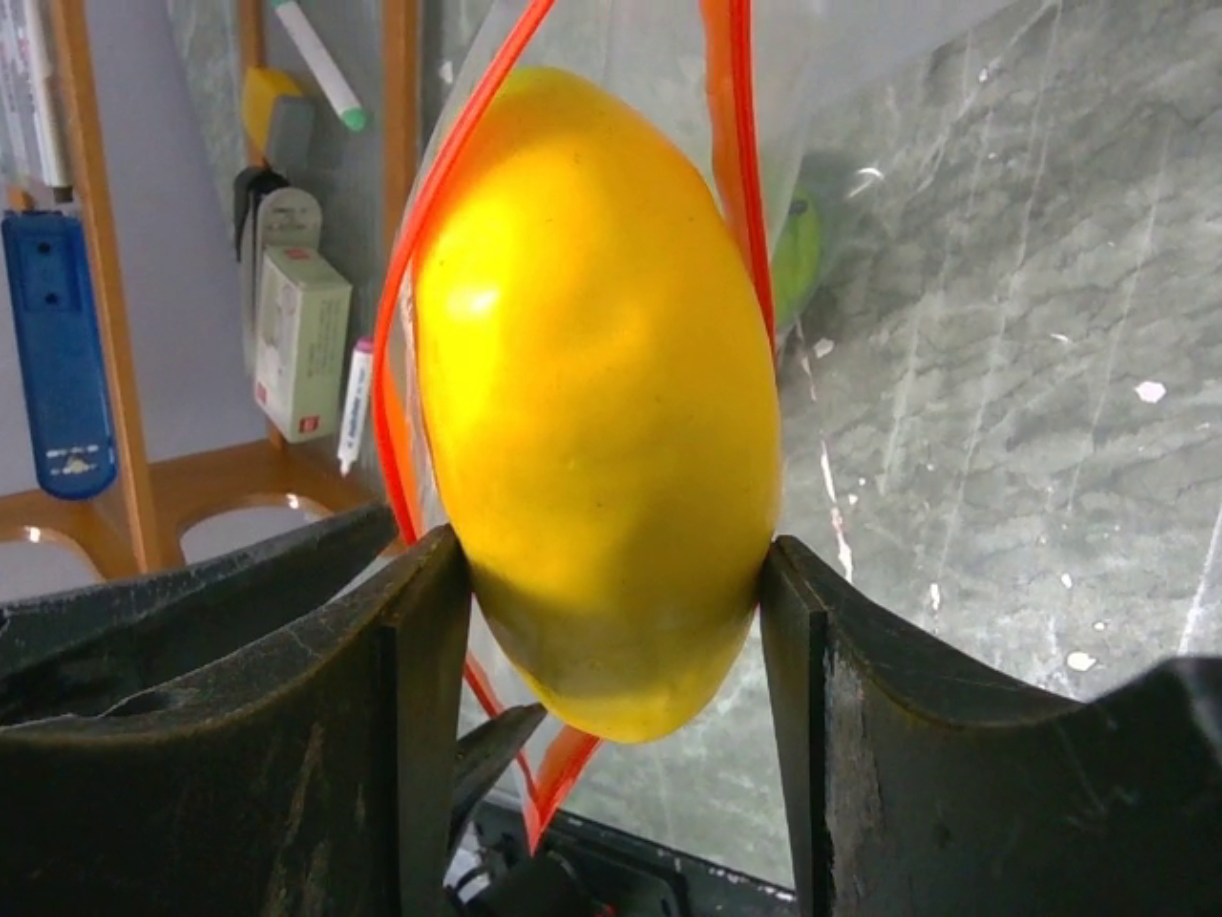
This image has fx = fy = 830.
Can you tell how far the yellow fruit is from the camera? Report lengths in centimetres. 9.9
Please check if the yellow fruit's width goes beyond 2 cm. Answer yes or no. yes
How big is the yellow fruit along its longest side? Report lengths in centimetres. 10.4
